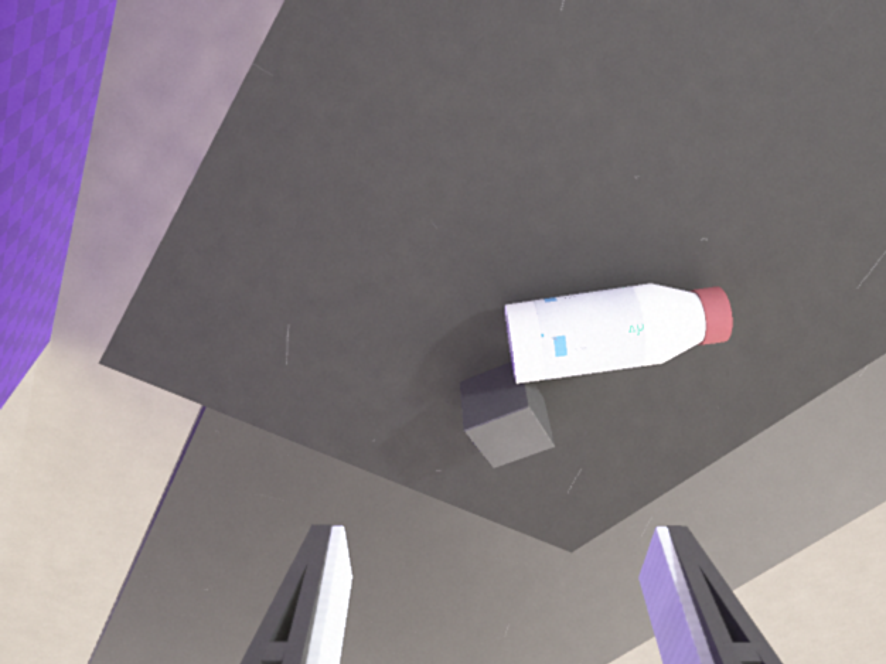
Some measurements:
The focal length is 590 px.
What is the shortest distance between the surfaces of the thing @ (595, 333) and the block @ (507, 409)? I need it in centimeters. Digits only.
1.0
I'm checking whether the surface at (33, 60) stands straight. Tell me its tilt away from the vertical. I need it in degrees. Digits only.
0
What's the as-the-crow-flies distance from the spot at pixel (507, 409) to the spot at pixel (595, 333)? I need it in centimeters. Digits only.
6.9
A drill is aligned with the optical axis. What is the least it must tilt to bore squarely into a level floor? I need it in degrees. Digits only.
40
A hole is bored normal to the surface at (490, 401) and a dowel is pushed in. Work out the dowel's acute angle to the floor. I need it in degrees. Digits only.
0
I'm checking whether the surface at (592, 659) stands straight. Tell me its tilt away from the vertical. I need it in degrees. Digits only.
90
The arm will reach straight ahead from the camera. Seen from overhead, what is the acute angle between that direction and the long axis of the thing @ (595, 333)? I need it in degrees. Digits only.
84
